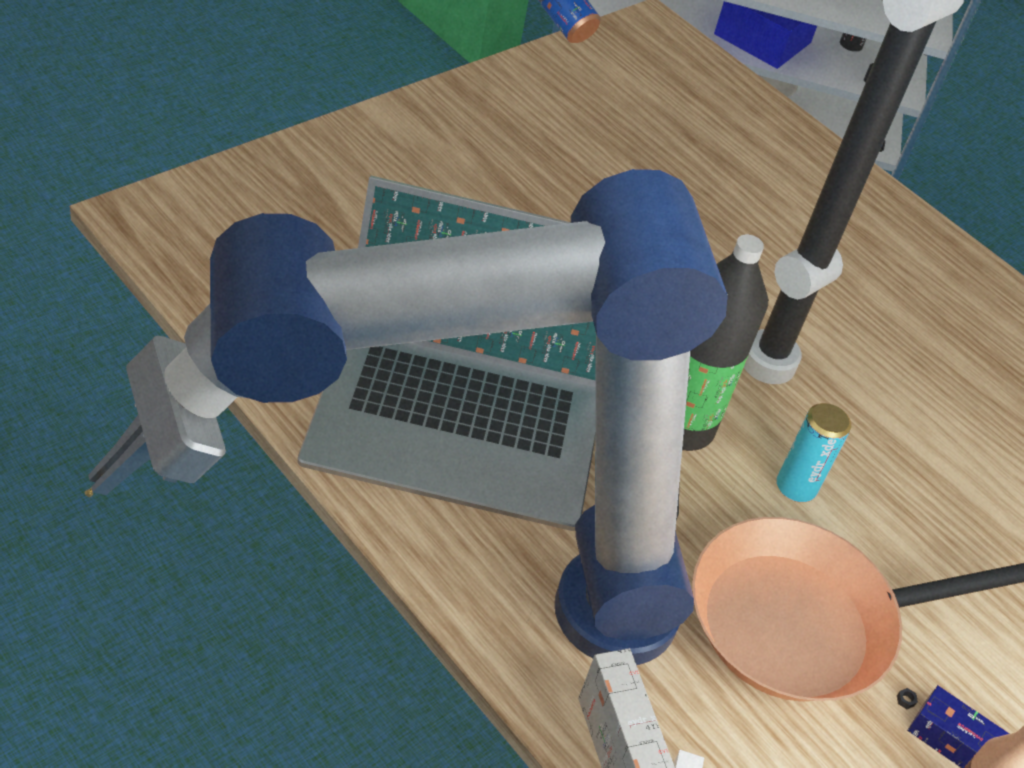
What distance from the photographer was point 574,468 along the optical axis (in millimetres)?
1654

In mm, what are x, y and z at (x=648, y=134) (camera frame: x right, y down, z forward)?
(213, -389, 2140)

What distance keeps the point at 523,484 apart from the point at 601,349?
47.4cm

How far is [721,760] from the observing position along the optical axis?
1.437 meters

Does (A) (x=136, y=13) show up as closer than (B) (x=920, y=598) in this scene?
No

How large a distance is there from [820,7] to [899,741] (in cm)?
172.5

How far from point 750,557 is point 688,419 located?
0.183 meters

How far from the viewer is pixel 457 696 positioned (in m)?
2.276

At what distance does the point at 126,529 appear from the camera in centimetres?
239.5

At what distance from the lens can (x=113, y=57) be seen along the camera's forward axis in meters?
3.266

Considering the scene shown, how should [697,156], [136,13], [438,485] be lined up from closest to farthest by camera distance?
[438,485] < [697,156] < [136,13]

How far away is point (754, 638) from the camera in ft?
5.052

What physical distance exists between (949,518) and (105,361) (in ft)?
5.364

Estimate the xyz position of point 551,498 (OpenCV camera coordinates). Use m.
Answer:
(0.047, 0.135, 1.618)

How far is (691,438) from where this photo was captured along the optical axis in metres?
1.698

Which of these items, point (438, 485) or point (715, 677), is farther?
point (438, 485)

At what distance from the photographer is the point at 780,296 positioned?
5.707 feet
